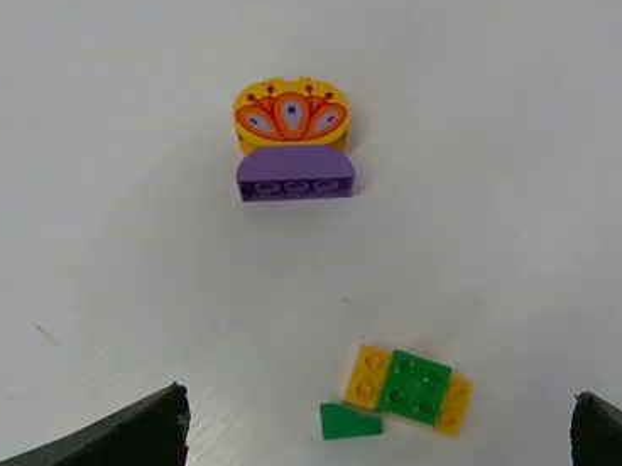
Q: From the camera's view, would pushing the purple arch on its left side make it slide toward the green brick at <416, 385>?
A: yes
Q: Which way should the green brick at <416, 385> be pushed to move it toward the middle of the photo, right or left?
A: left
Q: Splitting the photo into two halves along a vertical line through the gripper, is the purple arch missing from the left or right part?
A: right
